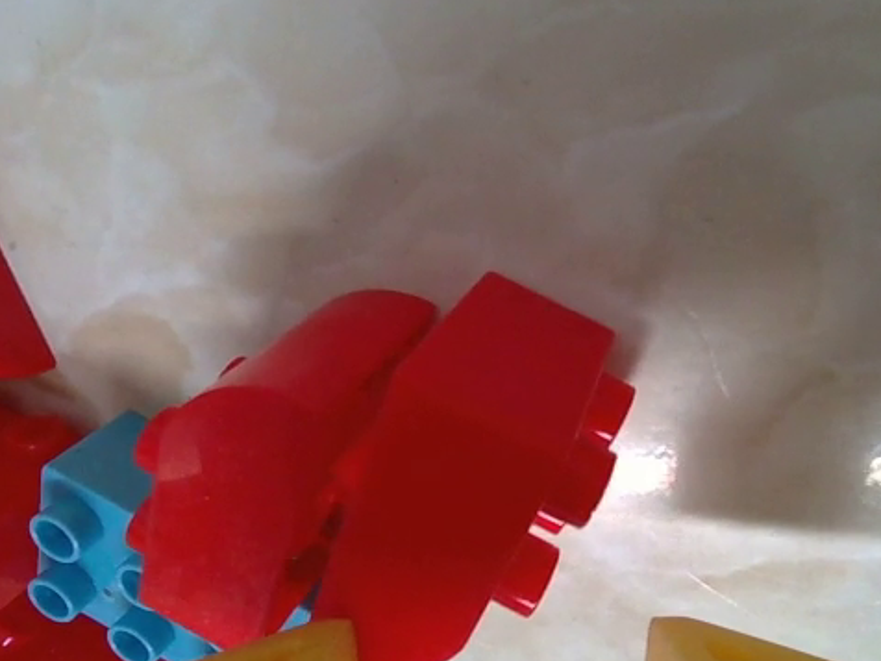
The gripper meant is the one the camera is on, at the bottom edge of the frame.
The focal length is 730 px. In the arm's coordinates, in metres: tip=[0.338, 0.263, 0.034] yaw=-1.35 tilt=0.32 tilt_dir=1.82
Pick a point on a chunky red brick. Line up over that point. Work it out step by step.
Chunky red brick: pixel (472, 482)
Going straight down, the gripper lands at: (554, 533)
Gap right in the image: about -0.003 m
Gap up in the image: about 0.028 m
Image right, in the arm's axes = (cos(yaw), sin(yaw)) = (cos(-1.35), sin(-1.35)) = (0.219, -0.976)
Image up, in the arm's axes = (-sin(yaw), cos(yaw)) = (0.976, 0.219)
Move = gap right * image right + gap up * image up = -0.003 * (0.219, -0.976) + 0.028 * (0.976, 0.219) = (0.027, 0.009) m
Goal = tip + move = (0.338, 0.263) + (0.027, 0.009) = (0.365, 0.272) m
Length of the move = sqrt(0.027^2 + 0.009^2) = 0.028 m
Lined up to begin with (within 0.02 m)? 0.028 >= 0.02, so no
